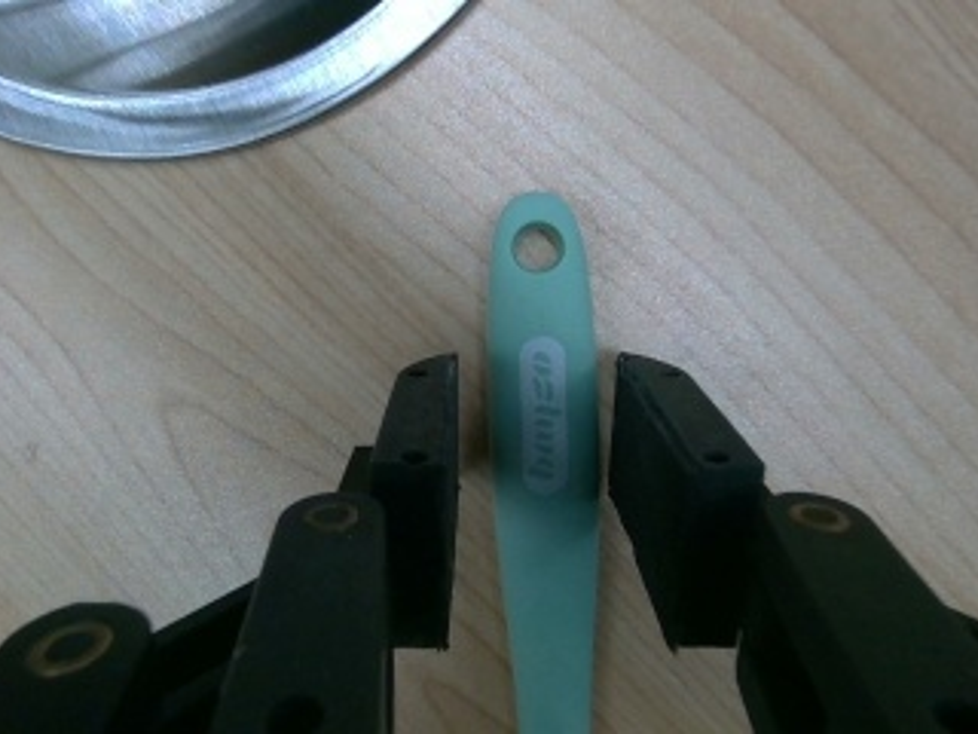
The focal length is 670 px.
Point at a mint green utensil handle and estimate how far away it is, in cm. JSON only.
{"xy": [542, 392], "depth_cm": 9.0}
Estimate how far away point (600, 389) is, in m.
0.101
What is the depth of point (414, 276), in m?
0.111
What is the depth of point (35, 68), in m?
0.107
